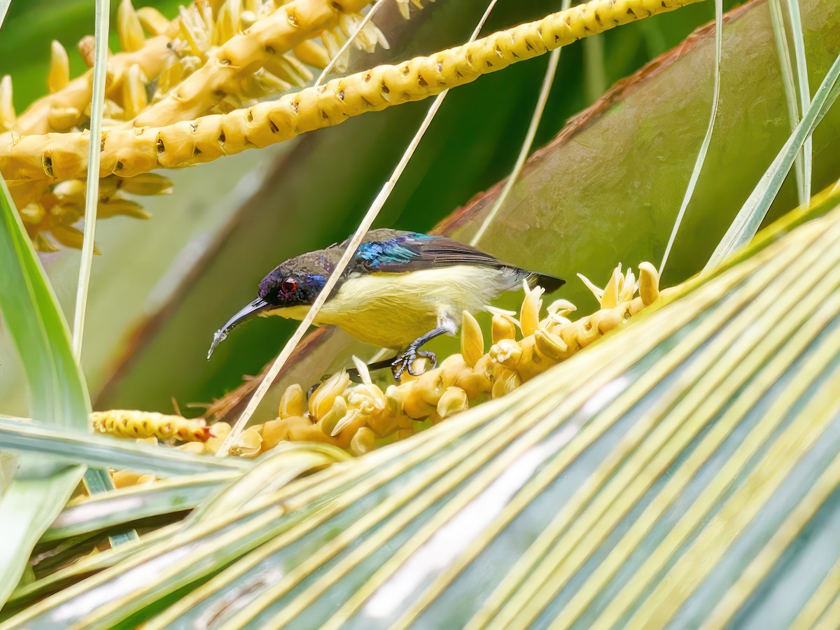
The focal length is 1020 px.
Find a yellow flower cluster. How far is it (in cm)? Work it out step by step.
Position in the image: (421, 392)
Endpoints: (115, 476), (656, 295)
Apparent span = sqrt((656 - 115)^2 + (476 - 295)^2) = 570 px
Actual span ≈ 13.5 cm
Distance from the camera = focal length * actual span / apparent span = 1020 * 13.5 / 570 = 24.2 cm
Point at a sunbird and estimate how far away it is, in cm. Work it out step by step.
Position in the image: (389, 290)
Endpoints: (215, 335), (563, 280)
Apparent span = sqrt((563 - 215)^2 + (335 - 280)^2) = 352 px
Actual span ≈ 10.8 cm
Distance from the camera = focal length * actual span / apparent span = 1020 * 10.8 / 352 = 31.3 cm
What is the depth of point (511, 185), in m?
0.31
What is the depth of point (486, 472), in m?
0.18
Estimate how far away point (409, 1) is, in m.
0.32
